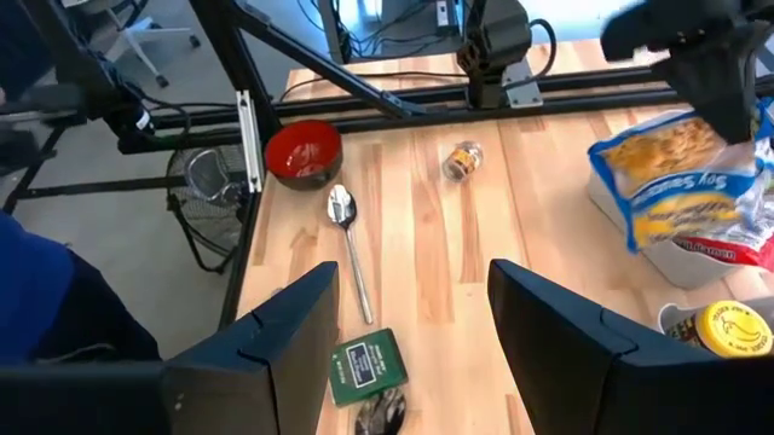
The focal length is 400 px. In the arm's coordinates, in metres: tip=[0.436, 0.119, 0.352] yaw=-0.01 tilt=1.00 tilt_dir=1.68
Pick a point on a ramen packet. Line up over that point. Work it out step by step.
Ramen packet: at (686, 181)
Spot straight below the gripper: below the picture
Offset right in the picture ≈ 0.252 m
Offset up in the picture ≈ 0.212 m
Picture right, in the arm's axes = (cos(yaw), sin(yaw)) = (cos(-0.01), sin(-0.01)) = (1.000, -0.010)
Picture up, in the arm's axes = (-sin(yaw), cos(yaw)) = (0.010, 1.000)
Move = offset right × picture right + offset up × picture up = 0.252 × (1.000, -0.010) + 0.212 × (0.010, 1.000) = (0.254, 0.209) m
Target = tip + move = (0.436, 0.119) + (0.254, 0.209) = (0.690, 0.328) m
Length of the move = √(0.254² + 0.209²) = 0.329 m
Lined up before the move (within 0.02 m)? 0.329 ≥ 0.02, so no
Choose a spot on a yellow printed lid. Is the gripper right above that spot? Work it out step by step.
Yellow printed lid: at (732, 328)
Spot straight below the gripper: below the picture
Offset right in the picture ≈ 0.230 m
Offset up in the picture ≈ 0.065 m
Picture right, in the arm's axes = (cos(yaw), sin(yaw)) = (cos(-0.01), sin(-0.01)) = (1.000, -0.010)
Picture up, in the arm's axes = (-sin(yaw), cos(yaw)) = (0.010, 1.000)
Move = offset right × picture right + offset up × picture up = 0.230 × (1.000, -0.010) + 0.065 × (0.010, 1.000) = (0.231, 0.063) m
Target = tip + move = (0.436, 0.119) + (0.231, 0.063) = (0.667, 0.182) m
Length of the move = √(0.231² + 0.063²) = 0.239 m
Lined up (within 0.02 m)? 0.239 ≥ 0.02, so no
